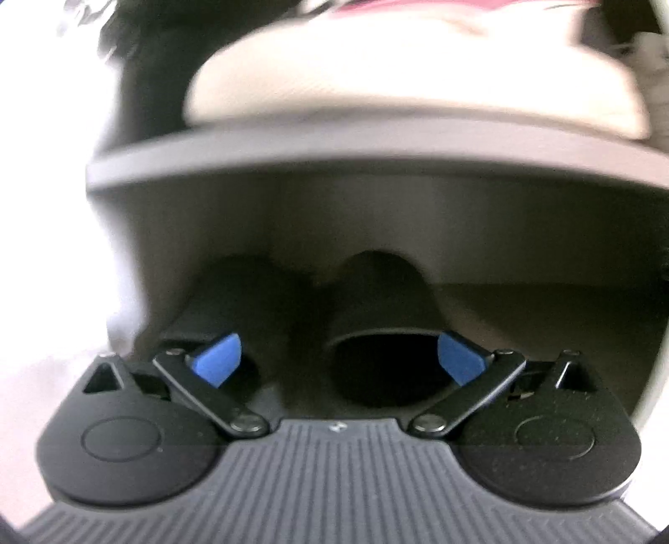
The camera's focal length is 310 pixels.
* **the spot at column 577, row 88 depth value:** 3.5 inches.
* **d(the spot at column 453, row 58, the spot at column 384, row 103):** 1.4 inches.
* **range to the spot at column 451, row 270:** 15.9 inches.
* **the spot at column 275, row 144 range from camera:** 4.8 inches.
